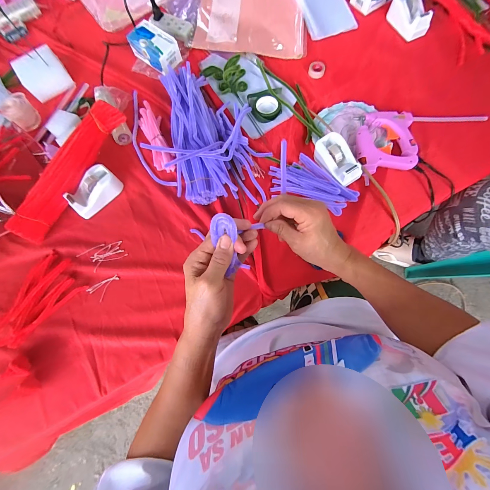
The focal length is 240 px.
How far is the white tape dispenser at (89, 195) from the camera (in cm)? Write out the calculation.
Endpoints: (74, 210), (112, 172)
True span ≈ 10.7 cm
Span in the image = √((112 − 74)² + (210 − 172)²) = 54 px
Depth = focal length × true span / span in the image = 240 × 10.7 / 54 = 47.6 cm
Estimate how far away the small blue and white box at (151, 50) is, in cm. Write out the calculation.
Endpoints: (130, 31), (179, 64)
True span ≈ 14.1 cm
Span in the image = √((179 − 130)² + (64 − 31)²) = 59 px
Depth = focal length × true span / span in the image = 240 × 14.1 / 59 = 57.4 cm
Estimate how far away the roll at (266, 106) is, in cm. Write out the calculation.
Endpoints: (261, 91), (269, 122)
True span ≈ 7.0 cm
Span in the image = √((269 − 261)² + (122 − 91)²) = 32 px
Depth = focal length × true span / span in the image = 240 × 7.0 / 32 = 52.5 cm
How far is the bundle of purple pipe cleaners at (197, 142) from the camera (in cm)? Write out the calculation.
Endpoints: (187, 61), (187, 200)
True span ≈ 28.4 cm
Span in the image = 200 − 61 = 139 px
Depth = focal length × true span / span in the image = 240 × 28.4 / 139 = 49.0 cm
